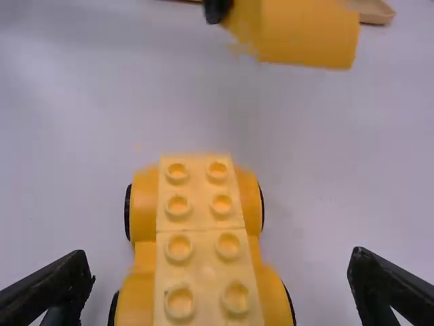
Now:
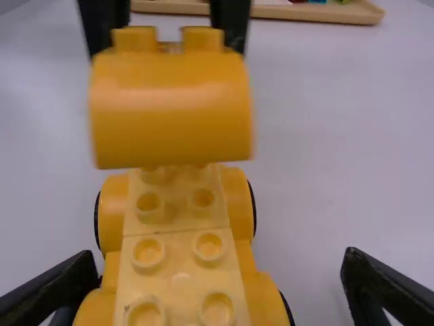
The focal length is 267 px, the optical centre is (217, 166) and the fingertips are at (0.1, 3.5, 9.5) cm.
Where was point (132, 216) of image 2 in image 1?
[163, 215]
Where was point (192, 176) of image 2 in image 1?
[213, 181]
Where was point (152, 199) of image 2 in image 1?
[180, 200]
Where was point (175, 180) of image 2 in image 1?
[198, 185]
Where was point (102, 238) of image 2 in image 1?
[132, 229]
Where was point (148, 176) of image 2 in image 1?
[175, 180]
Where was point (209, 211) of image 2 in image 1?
[227, 214]
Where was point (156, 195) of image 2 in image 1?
[183, 197]
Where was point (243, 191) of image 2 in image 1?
[254, 192]
